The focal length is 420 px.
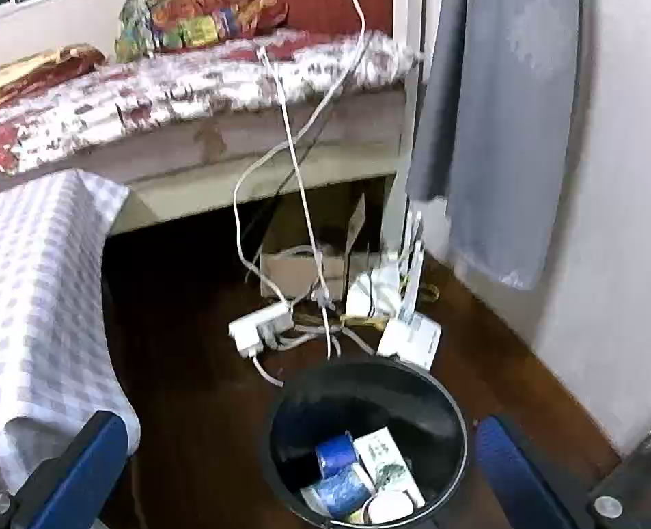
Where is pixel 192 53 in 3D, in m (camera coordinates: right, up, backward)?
(-0.410, 0.681, -1.173)

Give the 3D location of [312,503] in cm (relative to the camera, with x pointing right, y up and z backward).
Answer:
(-1.3, -29.8, -46.6)

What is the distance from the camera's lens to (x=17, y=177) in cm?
58.0

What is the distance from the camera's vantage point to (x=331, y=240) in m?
1.133

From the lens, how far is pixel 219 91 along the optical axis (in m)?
0.690

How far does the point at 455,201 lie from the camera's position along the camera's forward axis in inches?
23.78

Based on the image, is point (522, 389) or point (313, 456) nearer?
point (313, 456)

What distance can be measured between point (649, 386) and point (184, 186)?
0.897 metres

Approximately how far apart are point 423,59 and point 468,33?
1.062 feet

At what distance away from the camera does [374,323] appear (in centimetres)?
89.6

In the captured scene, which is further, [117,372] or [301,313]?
[301,313]

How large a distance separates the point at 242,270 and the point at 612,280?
0.856 m

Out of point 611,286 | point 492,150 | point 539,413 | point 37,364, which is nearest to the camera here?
point 37,364

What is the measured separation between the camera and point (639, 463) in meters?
0.214

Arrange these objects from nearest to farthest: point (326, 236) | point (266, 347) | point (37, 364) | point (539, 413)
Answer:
point (37, 364), point (539, 413), point (266, 347), point (326, 236)

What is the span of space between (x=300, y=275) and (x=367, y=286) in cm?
16.2

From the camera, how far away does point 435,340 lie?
86.1 cm

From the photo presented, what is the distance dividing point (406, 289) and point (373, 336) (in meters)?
0.137

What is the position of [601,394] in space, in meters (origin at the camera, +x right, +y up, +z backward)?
(0.489, -0.215, -0.595)

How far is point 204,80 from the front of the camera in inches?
27.32

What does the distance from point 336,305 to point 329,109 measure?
435 mm

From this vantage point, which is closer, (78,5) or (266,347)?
(266,347)

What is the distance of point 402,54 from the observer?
79.3cm
